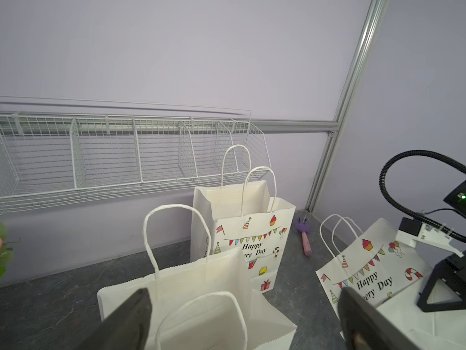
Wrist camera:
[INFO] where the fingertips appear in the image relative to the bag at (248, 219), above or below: below
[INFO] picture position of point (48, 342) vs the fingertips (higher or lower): lower
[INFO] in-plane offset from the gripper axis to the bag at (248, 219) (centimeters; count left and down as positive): [-2, 18]
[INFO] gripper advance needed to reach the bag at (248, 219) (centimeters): 30
